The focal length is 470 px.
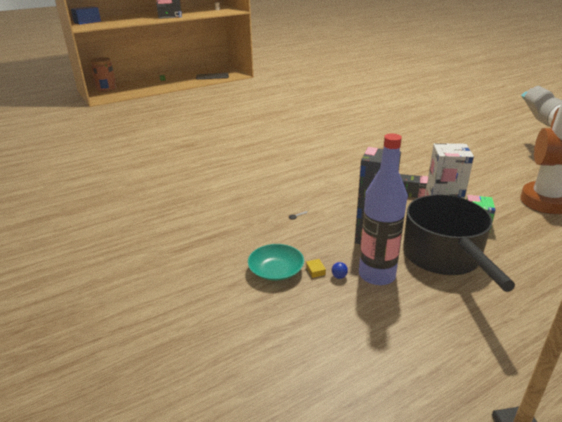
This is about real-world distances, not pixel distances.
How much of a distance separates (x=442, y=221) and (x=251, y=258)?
451 millimetres

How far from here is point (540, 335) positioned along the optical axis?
810 mm

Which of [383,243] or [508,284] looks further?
[383,243]

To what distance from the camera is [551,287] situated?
0.92 meters

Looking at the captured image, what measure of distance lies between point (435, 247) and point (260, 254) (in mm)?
359

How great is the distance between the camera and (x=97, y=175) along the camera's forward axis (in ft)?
4.48

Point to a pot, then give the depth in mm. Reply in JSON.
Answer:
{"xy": [450, 249], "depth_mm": 917}

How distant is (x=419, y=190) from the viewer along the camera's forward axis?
1208mm

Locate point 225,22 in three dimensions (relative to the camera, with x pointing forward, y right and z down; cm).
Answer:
(228.6, -27.1, -92.5)

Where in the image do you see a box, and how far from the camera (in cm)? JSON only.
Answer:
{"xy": [449, 169], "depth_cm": 103.1}

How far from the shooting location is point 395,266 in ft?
3.02

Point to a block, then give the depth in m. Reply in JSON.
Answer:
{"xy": [315, 268], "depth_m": 0.956}

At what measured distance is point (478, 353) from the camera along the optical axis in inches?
30.69

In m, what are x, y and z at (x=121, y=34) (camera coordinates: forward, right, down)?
(2.077, -0.712, -0.784)

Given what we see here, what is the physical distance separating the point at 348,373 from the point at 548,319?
392mm

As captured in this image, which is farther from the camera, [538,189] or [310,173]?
[310,173]

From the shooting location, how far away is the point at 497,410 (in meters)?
0.67

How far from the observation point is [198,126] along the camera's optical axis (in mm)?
1680

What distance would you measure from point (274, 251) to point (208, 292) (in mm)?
172

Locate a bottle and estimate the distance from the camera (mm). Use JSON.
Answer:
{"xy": [383, 218], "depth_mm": 849}

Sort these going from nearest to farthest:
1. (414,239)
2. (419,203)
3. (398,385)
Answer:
(398,385) < (414,239) < (419,203)
